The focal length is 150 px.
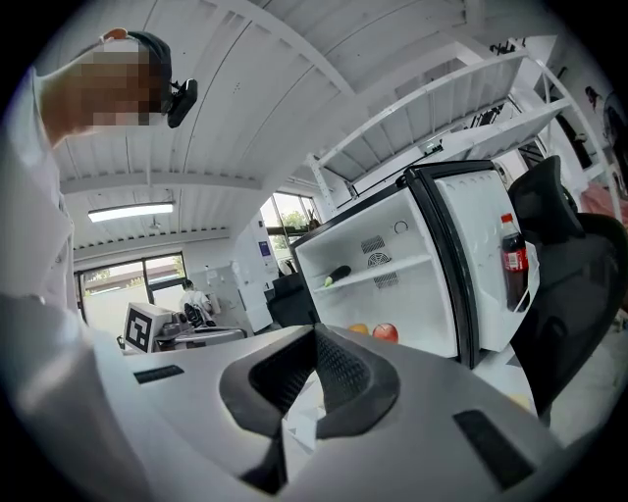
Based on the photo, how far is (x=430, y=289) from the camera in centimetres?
42.1

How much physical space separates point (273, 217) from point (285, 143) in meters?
3.053

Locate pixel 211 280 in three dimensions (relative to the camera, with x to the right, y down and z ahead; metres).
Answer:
(-2.078, 0.587, 2.617)

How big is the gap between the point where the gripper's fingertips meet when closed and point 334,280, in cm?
38.9

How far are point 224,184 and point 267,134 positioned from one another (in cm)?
95.1

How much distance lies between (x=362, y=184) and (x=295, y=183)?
2.389 metres

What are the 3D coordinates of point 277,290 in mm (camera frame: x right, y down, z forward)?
(-306, 319, 1175)

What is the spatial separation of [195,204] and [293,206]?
3.650m

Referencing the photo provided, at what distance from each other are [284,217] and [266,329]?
138.82 inches

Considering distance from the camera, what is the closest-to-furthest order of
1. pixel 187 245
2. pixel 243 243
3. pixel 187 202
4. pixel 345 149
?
pixel 345 149, pixel 187 202, pixel 187 245, pixel 243 243

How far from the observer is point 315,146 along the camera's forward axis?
171.5 centimetres

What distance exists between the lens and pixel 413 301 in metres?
0.461

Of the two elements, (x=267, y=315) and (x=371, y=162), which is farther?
(x=267, y=315)

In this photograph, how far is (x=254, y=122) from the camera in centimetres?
130.1

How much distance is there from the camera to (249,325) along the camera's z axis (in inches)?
110.22

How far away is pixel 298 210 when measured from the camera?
5.554 metres

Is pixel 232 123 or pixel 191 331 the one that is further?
pixel 232 123

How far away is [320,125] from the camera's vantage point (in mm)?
1526

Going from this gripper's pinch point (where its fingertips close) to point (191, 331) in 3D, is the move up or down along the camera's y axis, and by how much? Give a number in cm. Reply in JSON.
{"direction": "down", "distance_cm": 8.2}

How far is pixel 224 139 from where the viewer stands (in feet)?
4.420

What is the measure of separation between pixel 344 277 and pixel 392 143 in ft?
3.918

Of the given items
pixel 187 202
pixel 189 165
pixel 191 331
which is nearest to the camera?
pixel 191 331

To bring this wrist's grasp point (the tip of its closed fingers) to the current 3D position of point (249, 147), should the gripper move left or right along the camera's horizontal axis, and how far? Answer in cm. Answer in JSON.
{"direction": "left", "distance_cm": 84.8}

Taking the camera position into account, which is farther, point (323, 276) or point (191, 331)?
point (323, 276)

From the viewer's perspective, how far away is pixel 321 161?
0.990 meters

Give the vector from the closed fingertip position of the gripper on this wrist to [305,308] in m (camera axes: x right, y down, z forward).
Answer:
(-0.070, 0.437, 1.129)

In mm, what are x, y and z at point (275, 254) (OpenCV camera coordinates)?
(-1162, 77, 4302)
